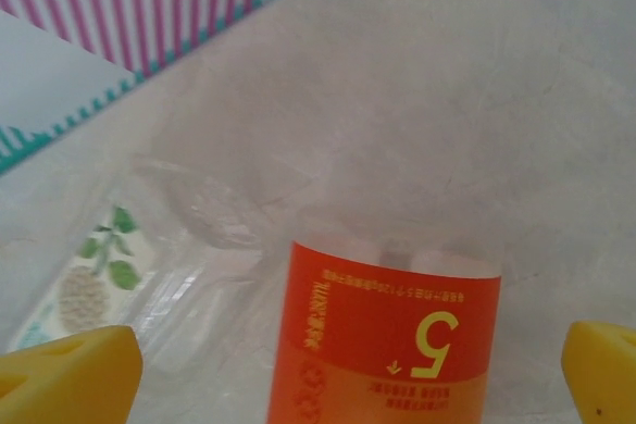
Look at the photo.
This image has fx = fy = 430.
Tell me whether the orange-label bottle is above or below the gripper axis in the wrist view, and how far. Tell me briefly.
Moving 3 mm down aligns it.
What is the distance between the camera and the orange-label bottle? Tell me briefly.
I'd say 93 mm.
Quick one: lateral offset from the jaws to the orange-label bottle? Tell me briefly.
Just about 7 mm to the right.
